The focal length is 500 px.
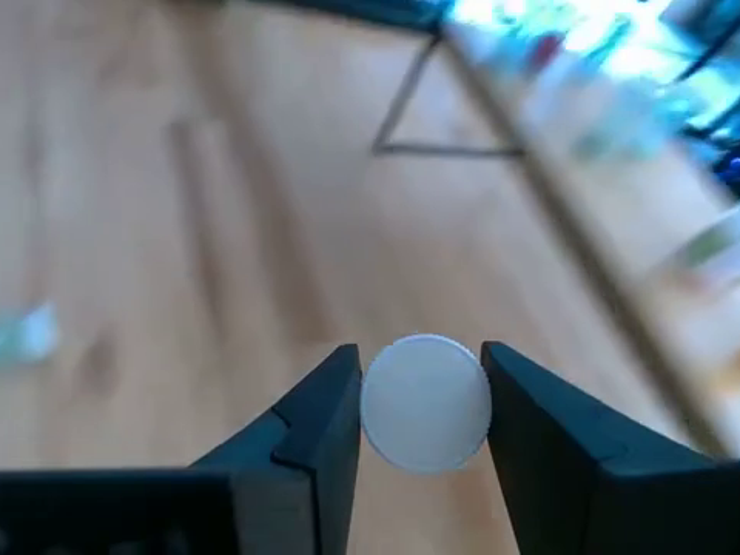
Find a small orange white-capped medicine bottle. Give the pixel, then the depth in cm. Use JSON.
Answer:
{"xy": [424, 403], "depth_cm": 9.4}

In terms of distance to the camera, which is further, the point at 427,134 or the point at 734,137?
the point at 734,137

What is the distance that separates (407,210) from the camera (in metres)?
0.484

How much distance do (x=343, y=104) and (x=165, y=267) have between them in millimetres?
291

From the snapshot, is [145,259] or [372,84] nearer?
[145,259]

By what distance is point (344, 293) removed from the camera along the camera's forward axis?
396mm

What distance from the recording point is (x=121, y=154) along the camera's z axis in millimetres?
390

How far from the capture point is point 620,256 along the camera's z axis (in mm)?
302

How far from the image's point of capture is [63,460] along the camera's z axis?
26.0 cm

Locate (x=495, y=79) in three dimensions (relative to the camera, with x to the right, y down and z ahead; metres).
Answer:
(0.097, -0.152, 0.381)

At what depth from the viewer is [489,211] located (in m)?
0.536

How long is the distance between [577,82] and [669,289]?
22.8cm

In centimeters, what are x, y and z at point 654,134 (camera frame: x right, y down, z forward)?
(22.0, -11.1, 38.1)

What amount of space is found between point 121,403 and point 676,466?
0.967ft

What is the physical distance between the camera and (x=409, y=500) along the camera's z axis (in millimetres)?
317

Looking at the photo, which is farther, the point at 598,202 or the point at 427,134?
the point at 427,134

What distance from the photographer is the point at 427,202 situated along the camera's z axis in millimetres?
504

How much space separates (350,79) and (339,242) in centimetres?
25.4
